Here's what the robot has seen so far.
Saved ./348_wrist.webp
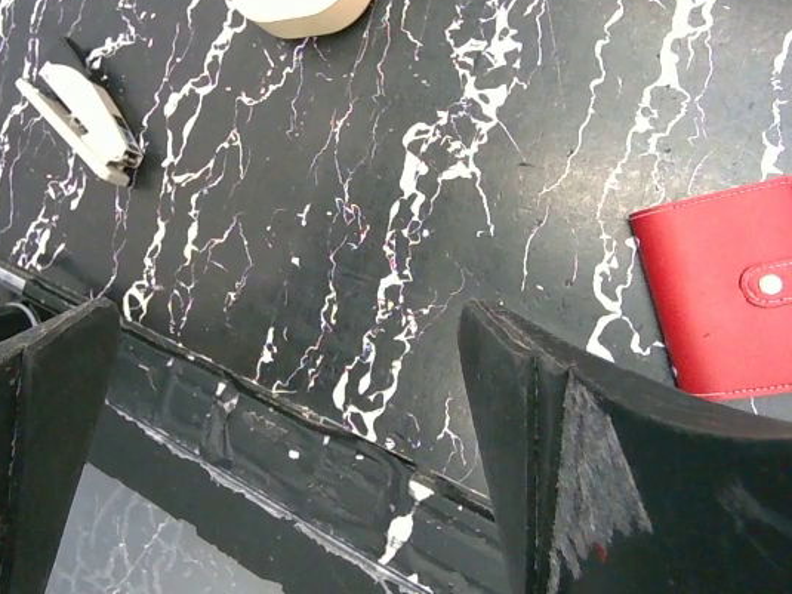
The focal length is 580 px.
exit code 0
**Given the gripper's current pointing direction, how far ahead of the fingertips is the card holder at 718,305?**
approximately 7.8cm

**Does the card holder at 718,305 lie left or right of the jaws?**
right

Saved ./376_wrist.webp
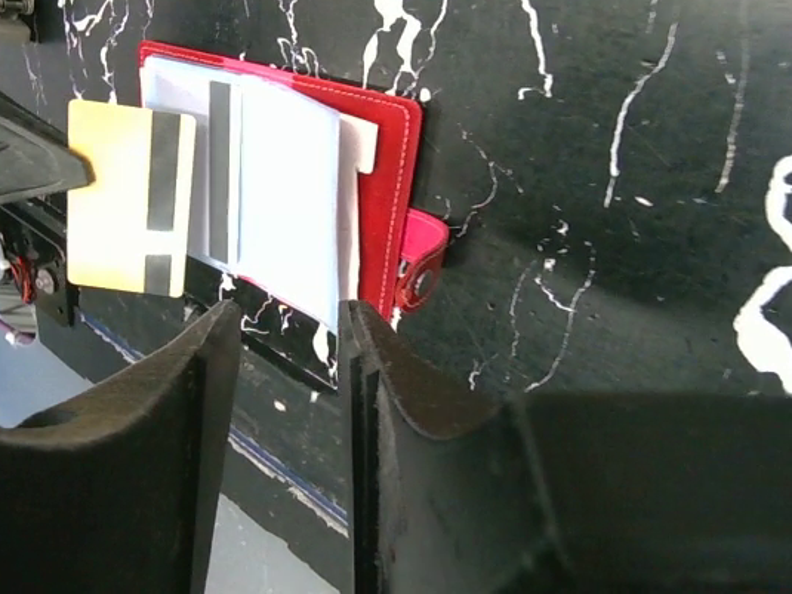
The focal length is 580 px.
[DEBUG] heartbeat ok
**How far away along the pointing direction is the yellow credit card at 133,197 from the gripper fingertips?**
approximately 9.8cm

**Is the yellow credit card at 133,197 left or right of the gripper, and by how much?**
7.2cm left

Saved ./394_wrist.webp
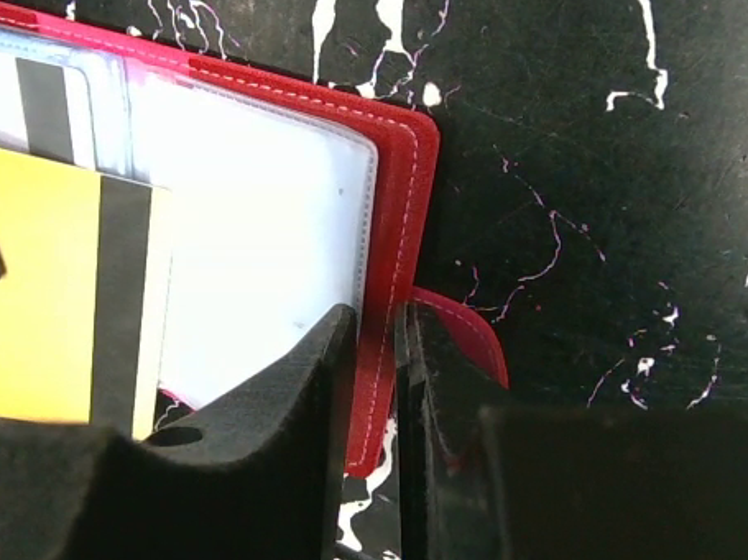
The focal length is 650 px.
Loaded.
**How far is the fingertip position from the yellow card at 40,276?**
approximately 9.1cm

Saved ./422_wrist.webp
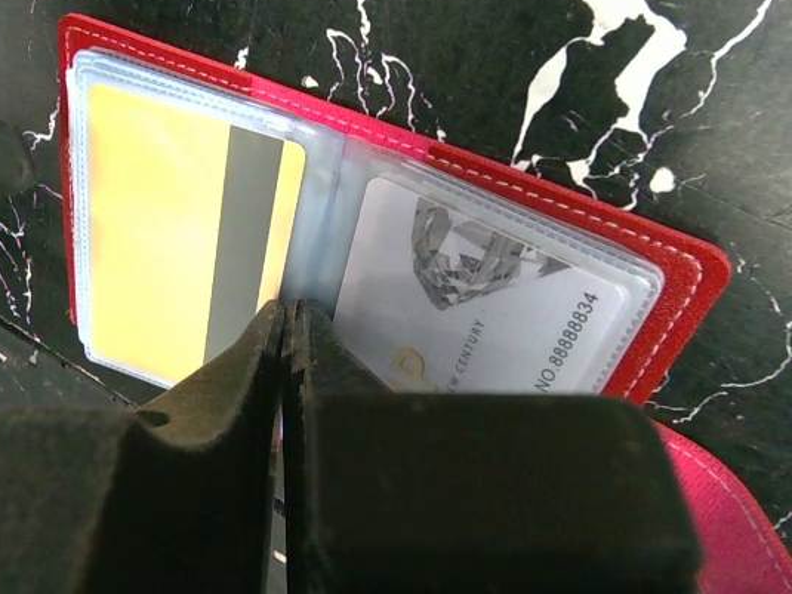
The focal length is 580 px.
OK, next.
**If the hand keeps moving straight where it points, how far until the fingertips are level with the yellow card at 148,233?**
approximately 1.9cm

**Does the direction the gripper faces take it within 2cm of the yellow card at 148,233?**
no

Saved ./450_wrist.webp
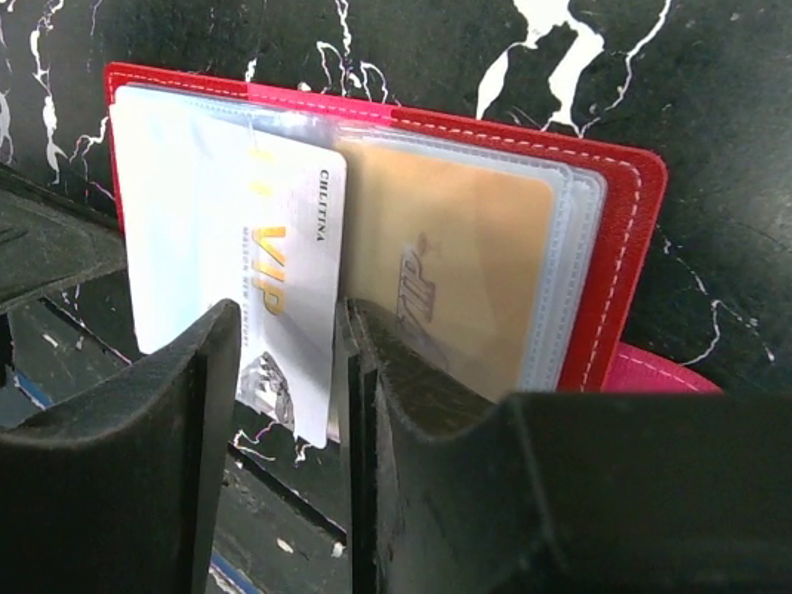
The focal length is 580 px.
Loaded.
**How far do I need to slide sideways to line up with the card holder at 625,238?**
6.8cm right

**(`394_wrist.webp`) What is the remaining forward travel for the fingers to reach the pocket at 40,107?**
approximately 4.1cm

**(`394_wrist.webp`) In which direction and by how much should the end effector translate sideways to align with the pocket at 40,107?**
7.9cm left

